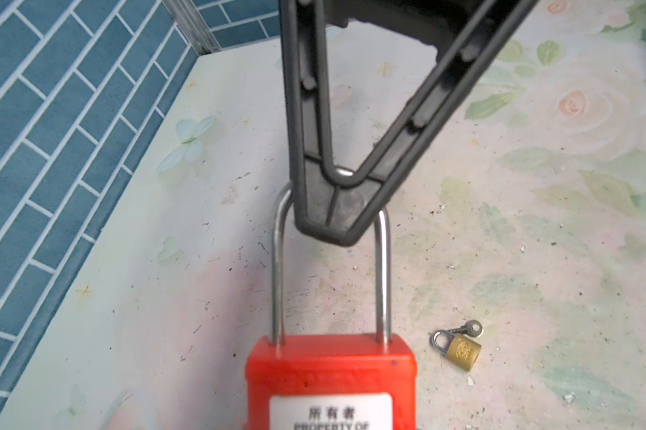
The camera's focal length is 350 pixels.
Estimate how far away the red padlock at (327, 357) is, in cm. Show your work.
True size: about 3.7 cm
Endpoints: (248, 357), (414, 357)
Apparent size = 414 - 248 = 166 px
Distance = focal length * true size / apparent size = 350 * 3.7 / 166 = 7.8 cm
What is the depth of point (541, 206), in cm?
30.7
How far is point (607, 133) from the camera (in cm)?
31.7
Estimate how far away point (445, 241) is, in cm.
32.3
